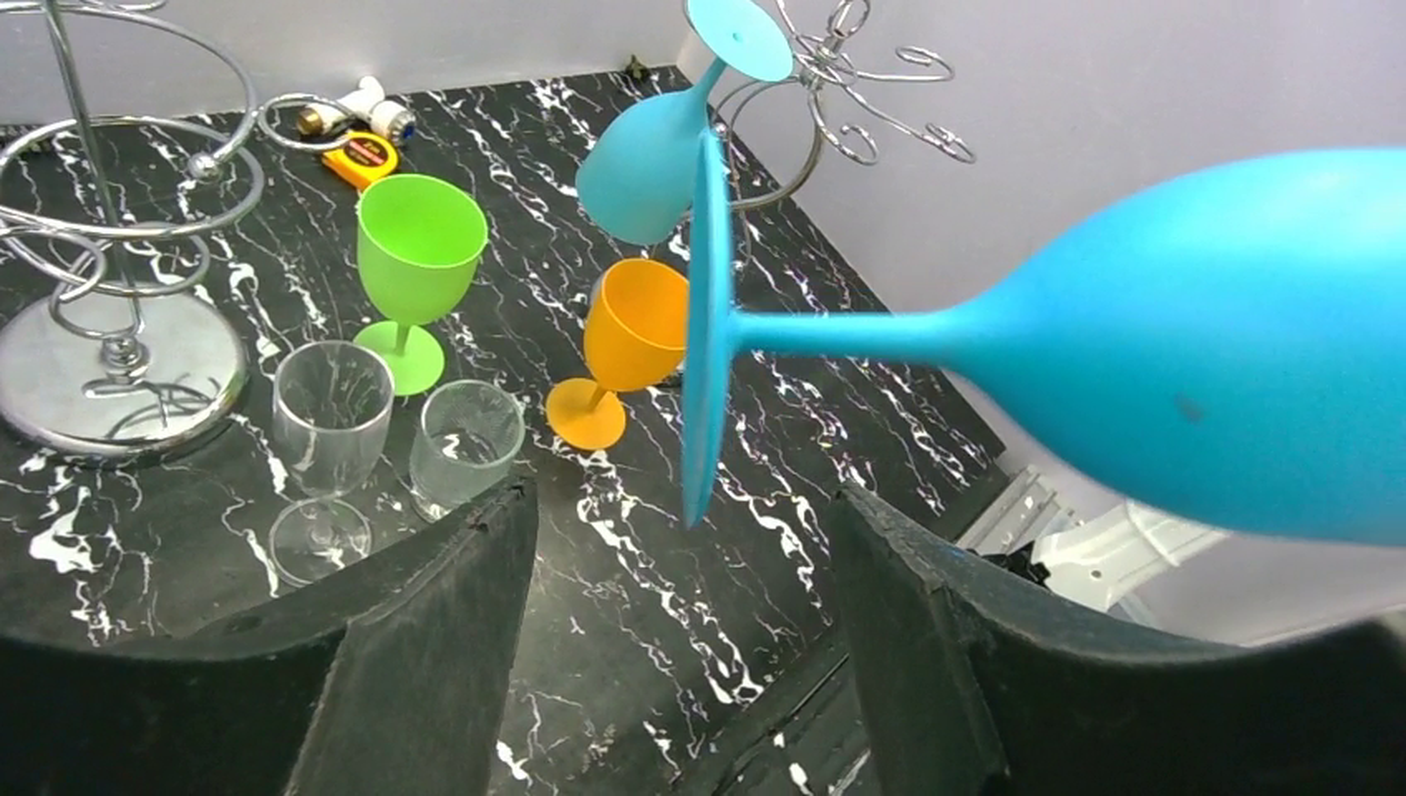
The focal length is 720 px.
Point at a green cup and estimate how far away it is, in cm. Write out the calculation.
Pixel: (421, 224)
Endpoints: (362, 283), (468, 287)
Size in pixels = sqrt((468 - 362)**2 + (287 - 283)**2) = 106 px
True size ~ 7.0 cm
Depth = focal length * true size / size in pixels = 720 * 7.0 / 106 = 47.5 cm
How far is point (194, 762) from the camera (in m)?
0.055
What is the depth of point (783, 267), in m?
0.895
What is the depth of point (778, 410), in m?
0.764
